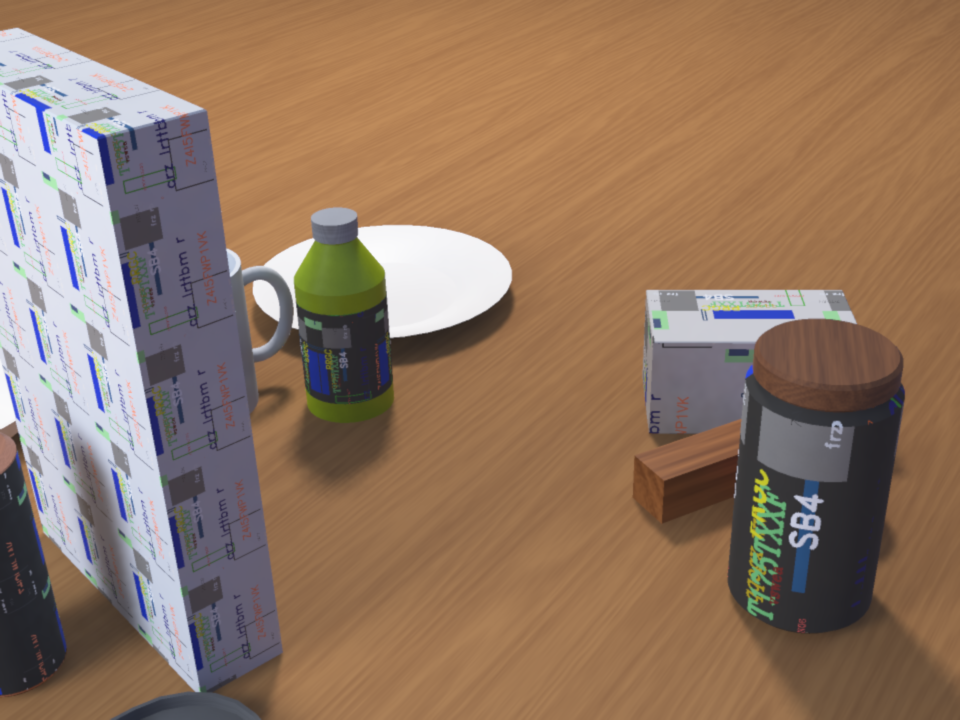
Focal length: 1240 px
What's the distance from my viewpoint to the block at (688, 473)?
approximately 73.4 cm
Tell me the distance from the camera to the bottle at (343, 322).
approximately 81.2 cm
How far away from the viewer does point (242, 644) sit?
approximately 63.2 cm
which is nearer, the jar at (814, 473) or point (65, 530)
the jar at (814, 473)
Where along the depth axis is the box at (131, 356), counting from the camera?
approximately 53.4 cm
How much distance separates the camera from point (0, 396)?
approximately 87.4 cm
